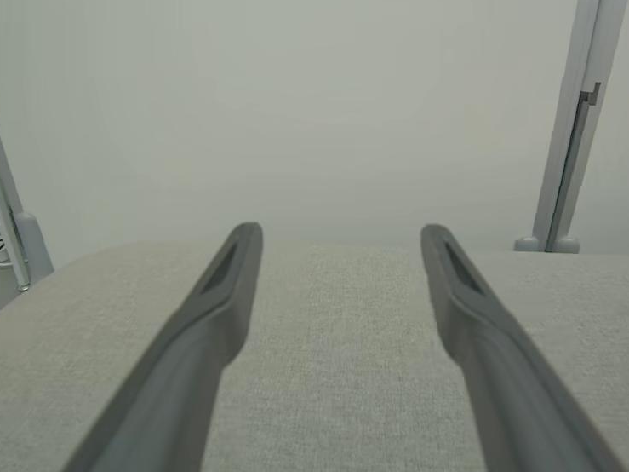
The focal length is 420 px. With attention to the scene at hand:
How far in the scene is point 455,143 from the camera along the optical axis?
0.64 meters

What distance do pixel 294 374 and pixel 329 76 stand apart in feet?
1.58

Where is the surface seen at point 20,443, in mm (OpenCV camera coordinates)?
(-170, 120, 261)

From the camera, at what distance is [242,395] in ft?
0.90

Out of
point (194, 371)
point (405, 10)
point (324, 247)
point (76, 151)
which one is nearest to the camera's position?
point (194, 371)

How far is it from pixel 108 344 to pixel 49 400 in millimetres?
53

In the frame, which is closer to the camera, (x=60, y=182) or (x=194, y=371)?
(x=194, y=371)

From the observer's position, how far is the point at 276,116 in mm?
675

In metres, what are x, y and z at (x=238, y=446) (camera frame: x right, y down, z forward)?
(-0.041, 0.116, 0.244)

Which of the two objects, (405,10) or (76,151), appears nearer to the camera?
(405,10)

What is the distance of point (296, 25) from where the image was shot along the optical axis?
60.3 centimetres

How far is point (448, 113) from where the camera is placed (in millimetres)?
624

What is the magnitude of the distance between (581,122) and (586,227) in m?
0.18

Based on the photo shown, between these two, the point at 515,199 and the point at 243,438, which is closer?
the point at 243,438

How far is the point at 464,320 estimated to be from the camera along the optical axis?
0.247 ft

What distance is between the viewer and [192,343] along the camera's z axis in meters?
0.07

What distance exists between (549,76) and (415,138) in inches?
8.45

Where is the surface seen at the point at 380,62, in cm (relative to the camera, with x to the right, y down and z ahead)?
(9.8, -26.0, 60.6)

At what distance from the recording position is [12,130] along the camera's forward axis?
77.6cm

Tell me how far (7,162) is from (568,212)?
1.01m

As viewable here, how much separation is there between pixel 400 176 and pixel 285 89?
0.23m

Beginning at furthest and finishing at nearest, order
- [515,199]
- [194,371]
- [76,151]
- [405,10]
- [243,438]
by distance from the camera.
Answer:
[76,151], [515,199], [405,10], [243,438], [194,371]

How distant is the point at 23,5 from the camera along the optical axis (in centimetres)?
66.1
